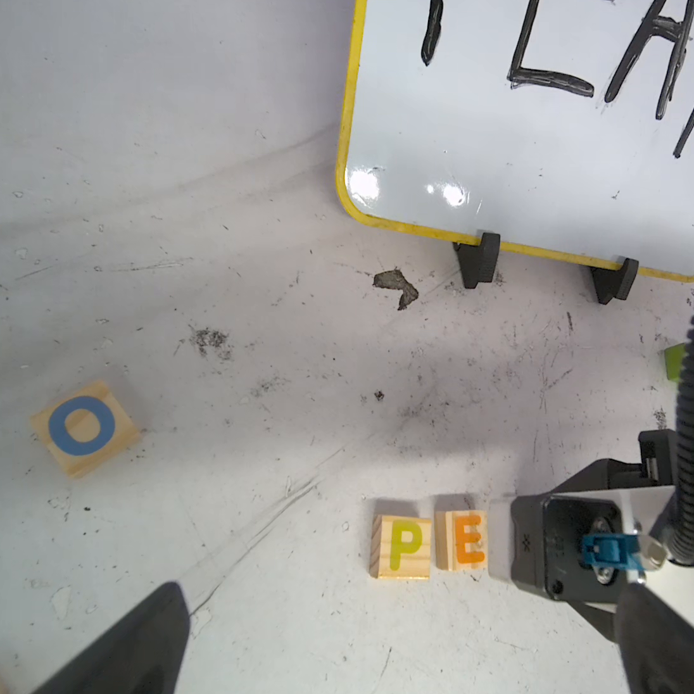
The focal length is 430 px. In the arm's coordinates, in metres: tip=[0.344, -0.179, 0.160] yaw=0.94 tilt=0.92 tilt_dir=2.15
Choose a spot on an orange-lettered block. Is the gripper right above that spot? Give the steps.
Orange-lettered block: at (461, 528)
Where the gripper would land: (292, 572)
Offset right in the picture ~ 0.092 m
Offset up in the picture ~ 0.020 m
Picture right, in the arm's axes = (cos(yaw), sin(yaw)) = (cos(0.94), sin(0.94)) = (0.590, 0.808)
Picture up, in the arm's axes = (-sin(yaw), cos(yaw)) = (-0.808, 0.590)
Move = offset right * picture right + offset up * picture up = 0.092 * (0.590, 0.808) + 0.020 * (-0.808, 0.590) = (0.038, 0.086) m
Goal = tip + move = (0.344, -0.179) + (0.038, 0.086) = (0.382, -0.093) m
Distance to move = sqrt(0.038**2 + 0.086**2) = 0.094 m
Lined up (within 0.02 m)? 0.094 >= 0.02, so no
